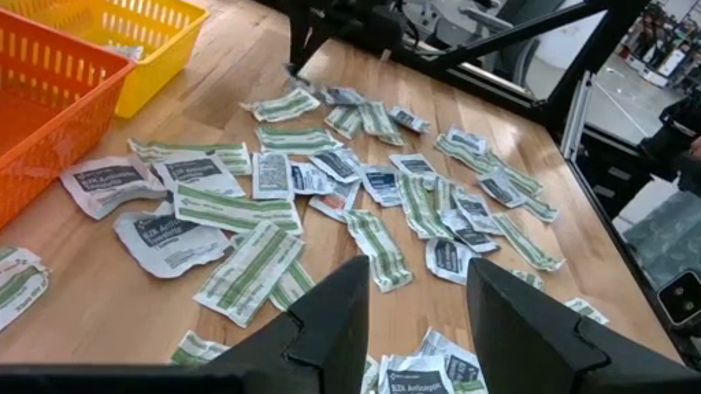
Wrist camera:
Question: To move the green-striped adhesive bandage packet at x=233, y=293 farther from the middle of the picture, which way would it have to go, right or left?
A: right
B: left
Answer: B

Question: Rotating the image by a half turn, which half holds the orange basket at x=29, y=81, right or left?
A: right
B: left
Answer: A

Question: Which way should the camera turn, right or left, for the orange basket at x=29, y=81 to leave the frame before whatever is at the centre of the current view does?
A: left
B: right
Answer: B

